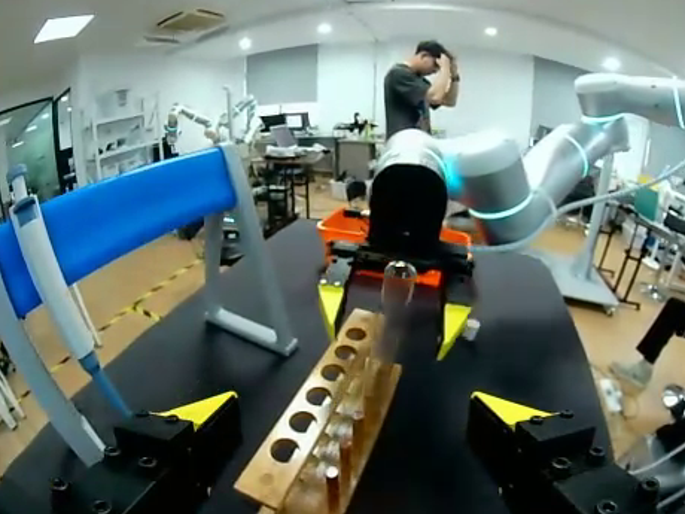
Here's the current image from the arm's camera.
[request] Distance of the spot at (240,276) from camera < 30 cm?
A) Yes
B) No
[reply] B
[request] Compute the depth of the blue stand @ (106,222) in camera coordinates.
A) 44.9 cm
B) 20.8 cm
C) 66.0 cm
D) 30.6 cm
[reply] B
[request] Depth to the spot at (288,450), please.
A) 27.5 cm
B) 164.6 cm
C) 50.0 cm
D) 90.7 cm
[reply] A
